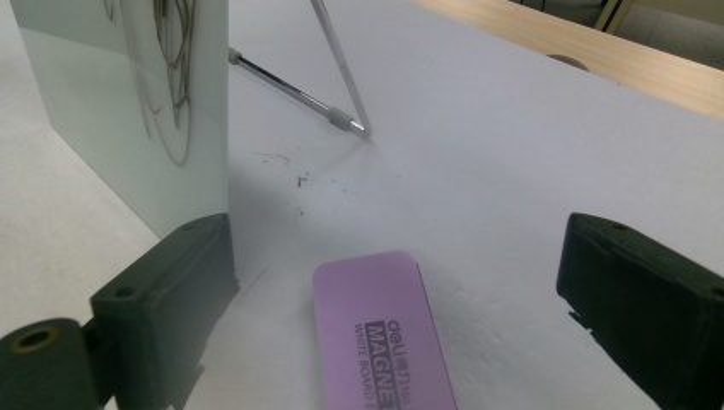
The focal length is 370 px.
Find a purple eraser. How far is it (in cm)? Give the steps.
Location: (383, 363)
Edge pixels: (320, 343), (434, 329)
Apparent size = sqrt((434 - 320)^2 + (343 - 329)^2) = 115 px
Actual size ≈ 4.8 cm
Depth = focal length * actual size / apparent size = 370 * 4.8 / 115 = 15.4 cm
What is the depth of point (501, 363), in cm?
17.5
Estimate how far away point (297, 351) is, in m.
0.181
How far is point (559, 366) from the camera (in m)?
0.174
